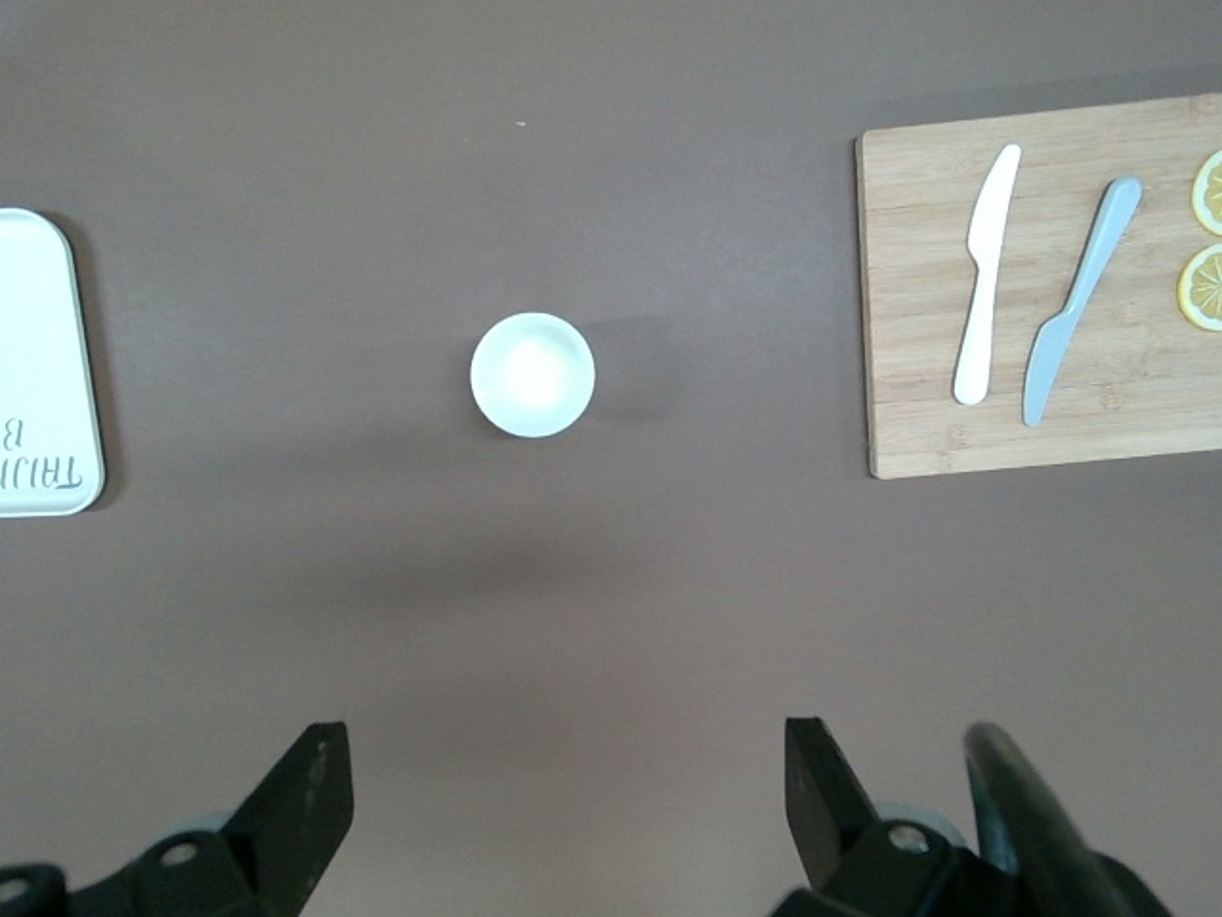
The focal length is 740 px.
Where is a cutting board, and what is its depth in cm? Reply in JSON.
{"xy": [1138, 383], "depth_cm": 51.4}
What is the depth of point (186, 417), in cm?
54.3
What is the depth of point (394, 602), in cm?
56.2
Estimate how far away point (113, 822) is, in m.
0.597
